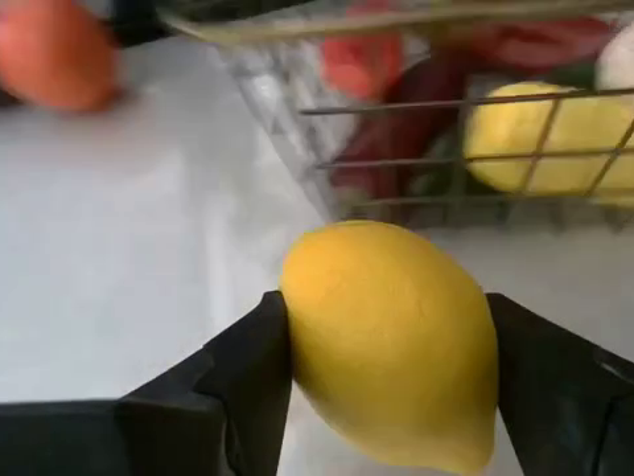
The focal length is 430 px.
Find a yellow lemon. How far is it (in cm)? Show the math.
Location: (391, 323)
Edge pixels: (292, 347), (495, 347)
Span in pixels = 495 - 292 = 203 px
Real span ≈ 4.2 cm
Depth = focal length * real span / span in pixels = 430 * 4.2 / 203 = 8.9 cm
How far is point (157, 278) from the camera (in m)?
0.20
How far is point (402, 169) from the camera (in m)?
0.18
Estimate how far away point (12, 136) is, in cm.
27.8
